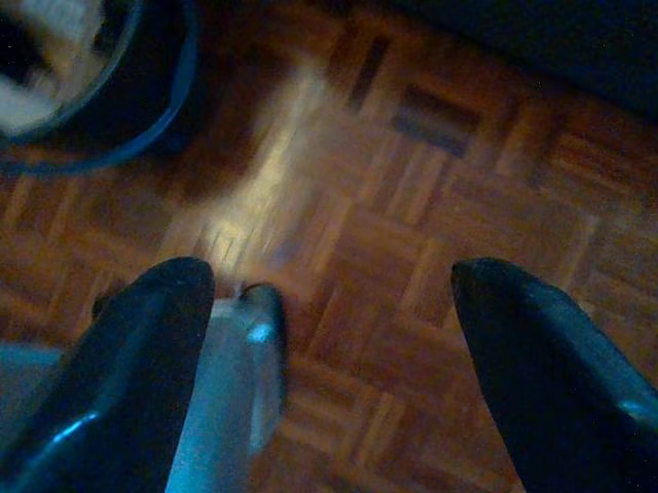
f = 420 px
From where the camera is, is the spot at pixel column 526, row 101 the more distant one compared to the bin @ column 93, row 88? Reply YES or NO.
Answer: YES.
Work out how far the spot at pixel column 367, row 475 is from the camera's viewpoint. (in centimeters) Leave out the unit.
Answer: 66.0
Estimate the distance from the camera to the spot at pixel column 471, row 185. (in centimeters) Leave out the unit.
Answer: 63.4
Checking: how far is the spot at pixel column 317, row 110 from my camera right now? (in centimeters) Leave out the unit.
Answer: 63.3
Along the viewing direction, how far away is the spot at pixel column 604, row 259? (in centimeters) Leave out the unit.
Answer: 63.9
camera to the spot at pixel column 419, row 415 distance pls
(in centimeters) Leave out the unit.
Answer: 65.3
Need depth of the spot at pixel column 325, row 296 from the camera. (in centimeters) Leave out the unit.
Answer: 64.2
